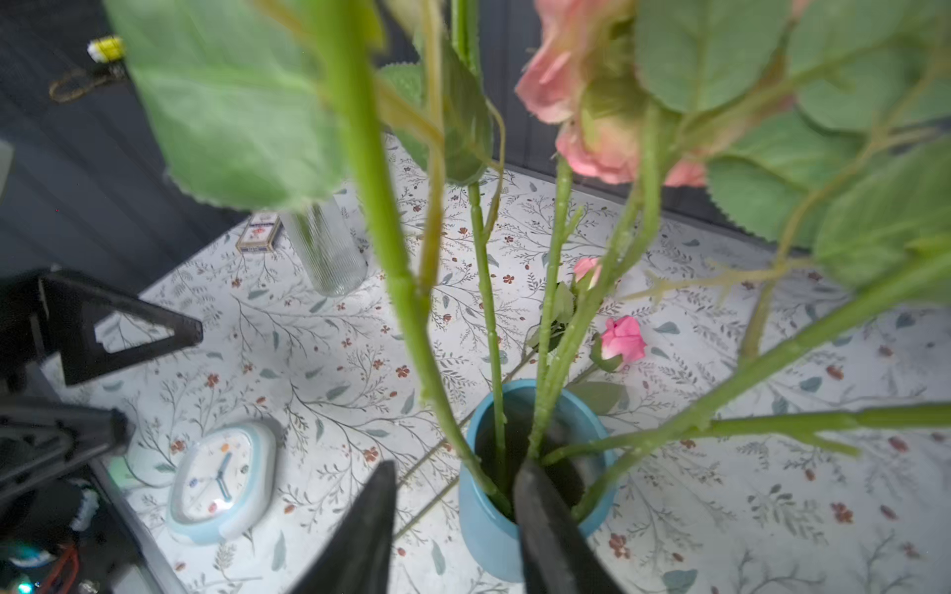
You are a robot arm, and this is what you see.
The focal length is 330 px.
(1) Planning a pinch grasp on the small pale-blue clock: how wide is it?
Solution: about 10.3cm
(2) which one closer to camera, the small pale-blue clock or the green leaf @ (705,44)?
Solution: the green leaf
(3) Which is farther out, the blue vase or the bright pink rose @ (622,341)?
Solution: the bright pink rose
